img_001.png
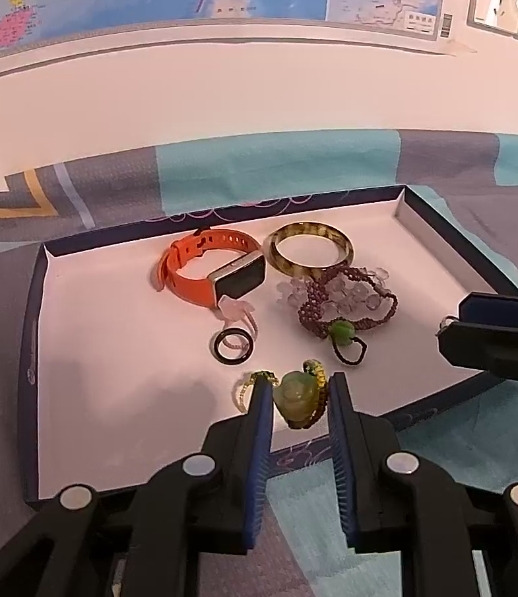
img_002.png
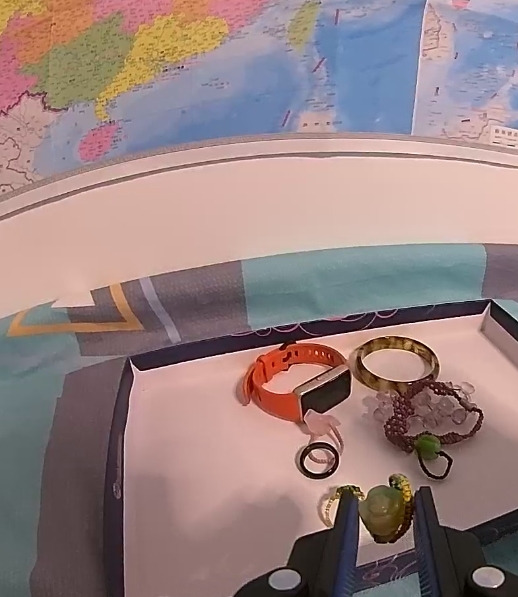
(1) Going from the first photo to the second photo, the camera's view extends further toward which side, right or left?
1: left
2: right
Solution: 1
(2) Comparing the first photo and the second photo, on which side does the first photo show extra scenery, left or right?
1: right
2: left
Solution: 1
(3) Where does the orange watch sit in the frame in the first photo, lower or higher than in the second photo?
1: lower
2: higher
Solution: 2
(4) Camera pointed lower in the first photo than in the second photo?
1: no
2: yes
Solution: 2
